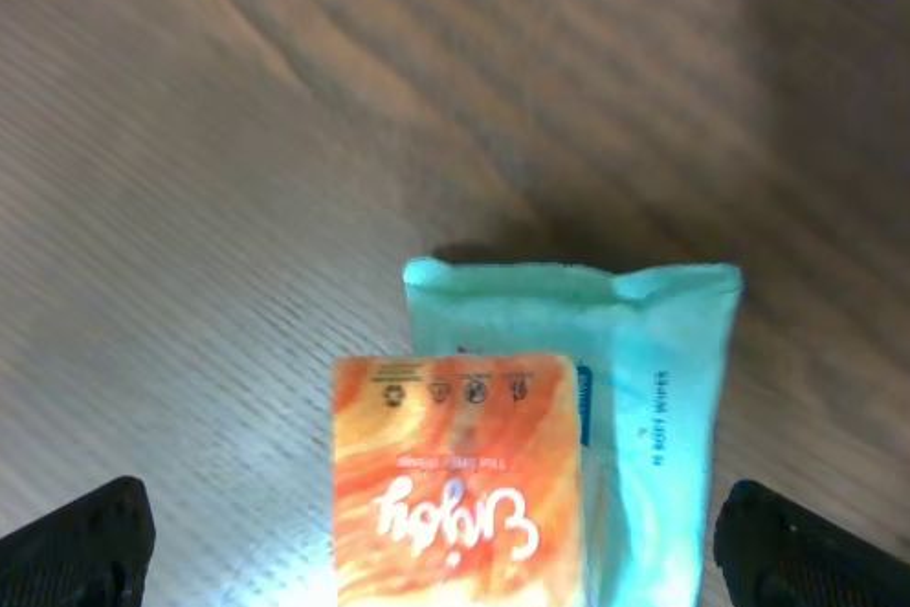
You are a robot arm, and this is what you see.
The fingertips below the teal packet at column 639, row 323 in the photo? Yes.
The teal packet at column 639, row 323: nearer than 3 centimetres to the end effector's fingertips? no
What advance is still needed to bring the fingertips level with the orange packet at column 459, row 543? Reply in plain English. The forward offset of the orange packet at column 459, row 543 from the gripper's fingertips along the gripper's pointing direction is 1.2 centimetres.
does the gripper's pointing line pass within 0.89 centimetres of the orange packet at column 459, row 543 no
